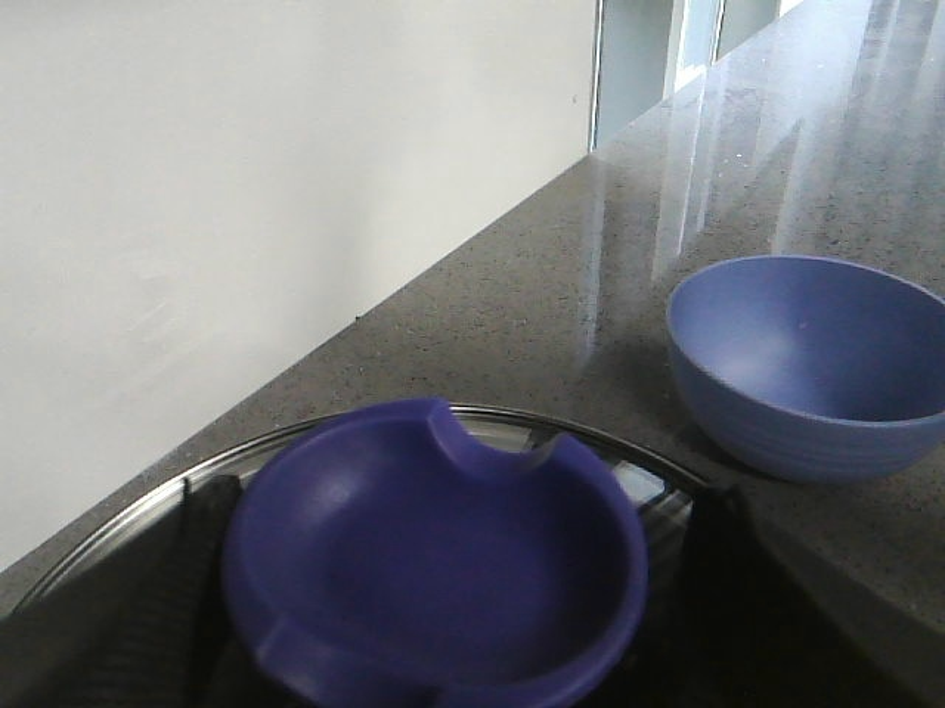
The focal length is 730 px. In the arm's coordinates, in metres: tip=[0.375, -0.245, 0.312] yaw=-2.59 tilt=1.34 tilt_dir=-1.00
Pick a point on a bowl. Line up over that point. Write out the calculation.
Bowl: at (808, 360)
Going straight down, the gripper lands at: (471, 531)
Offset right in the image ≈ 0.192 m
Offset up in the image ≈ 0.270 m
Image right, in the arm's axes = (cos(yaw), sin(yaw)) = (cos(-2.59), sin(-2.59)) = (-0.852, -0.524)
Image up, in the arm's axes = (-sin(yaw), cos(yaw)) = (0.524, -0.852)
Move = offset right × image right + offset up × image up = 0.192 × (-0.852, -0.524) + 0.270 × (0.524, -0.852) = (-0.022, -0.331) m
New position = tip + move = (0.375, -0.245) + (-0.022, -0.331) = (0.353, -0.576) m
Distance to move = √((-0.022)² + (-0.331)²) = 0.332 m
Lined up already (within 0.02 m)? 0.332 ≥ 0.02, so no
